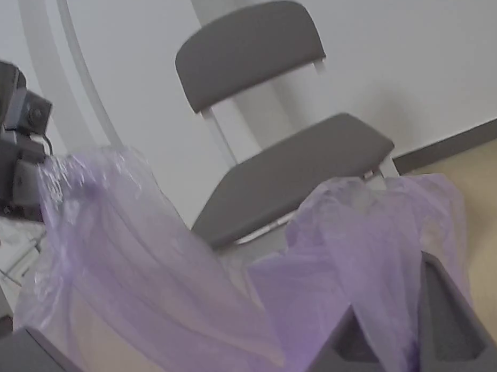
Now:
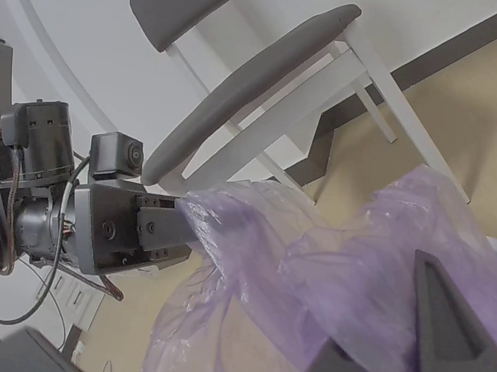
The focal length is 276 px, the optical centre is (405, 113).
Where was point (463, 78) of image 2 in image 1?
[462, 174]
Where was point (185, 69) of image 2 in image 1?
[217, 134]
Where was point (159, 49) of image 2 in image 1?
[196, 110]
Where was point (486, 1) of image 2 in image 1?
[492, 105]
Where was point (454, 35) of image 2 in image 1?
[458, 131]
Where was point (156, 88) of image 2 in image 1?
[178, 133]
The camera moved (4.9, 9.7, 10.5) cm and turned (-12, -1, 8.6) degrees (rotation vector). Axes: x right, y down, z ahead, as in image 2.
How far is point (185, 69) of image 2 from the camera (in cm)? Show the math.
Same point in image 1: (217, 134)
Lens distortion: too large to triangulate
Depth by eye: about 55.4 cm
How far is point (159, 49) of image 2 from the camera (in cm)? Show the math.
Same point in image 1: (196, 110)
Lens distortion: too large to triangulate
Depth by eye: about 51.0 cm
